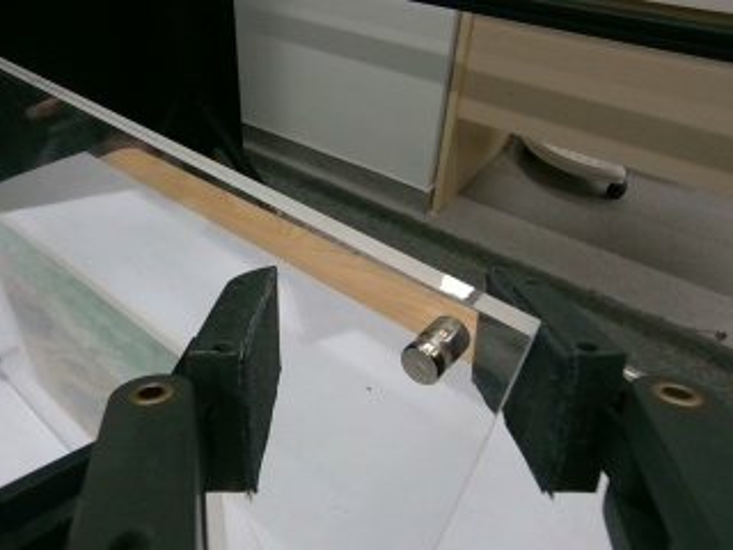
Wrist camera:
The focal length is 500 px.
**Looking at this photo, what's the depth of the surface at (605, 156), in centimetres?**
124.9 cm

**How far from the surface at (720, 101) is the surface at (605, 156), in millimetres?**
244 mm

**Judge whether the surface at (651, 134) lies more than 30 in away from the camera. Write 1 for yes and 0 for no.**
1

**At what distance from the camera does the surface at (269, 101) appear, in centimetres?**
170.0 cm

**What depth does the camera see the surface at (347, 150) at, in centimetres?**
164.1 cm

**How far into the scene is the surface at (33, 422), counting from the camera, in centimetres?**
33.1 cm

